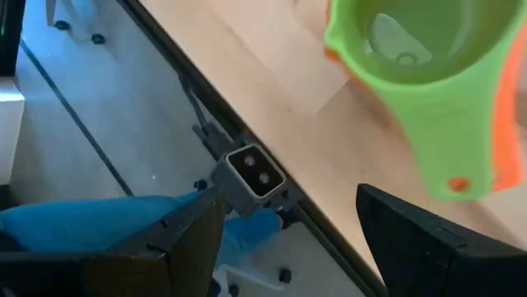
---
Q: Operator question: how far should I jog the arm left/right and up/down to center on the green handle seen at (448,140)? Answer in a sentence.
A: I'd say 7.7 cm to the right and 1.4 cm up.
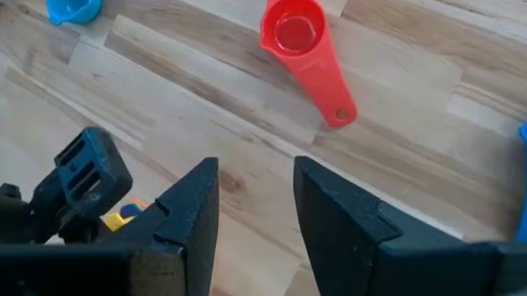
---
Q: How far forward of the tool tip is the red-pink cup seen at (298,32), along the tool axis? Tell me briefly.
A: Looks like 25.4 cm.
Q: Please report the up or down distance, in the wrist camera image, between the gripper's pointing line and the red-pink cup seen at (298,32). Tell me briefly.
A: 0.7 cm up.
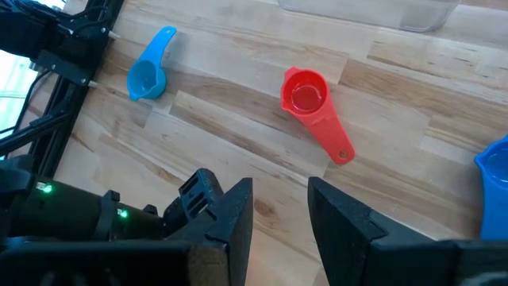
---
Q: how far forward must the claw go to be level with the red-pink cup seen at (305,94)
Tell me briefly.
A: About 25.5 cm.
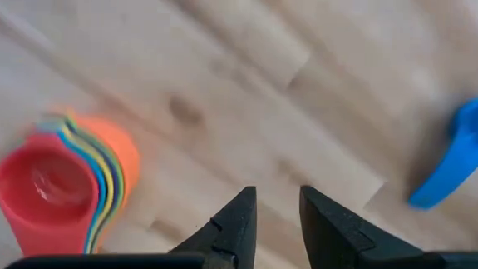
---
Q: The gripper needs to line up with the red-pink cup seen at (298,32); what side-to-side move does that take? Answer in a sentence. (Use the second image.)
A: That's 5.9 cm to the right.
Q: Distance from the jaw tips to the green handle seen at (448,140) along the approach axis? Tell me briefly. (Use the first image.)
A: Approximately 2.6 cm.
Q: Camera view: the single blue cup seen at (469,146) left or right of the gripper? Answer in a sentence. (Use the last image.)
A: The answer is right.
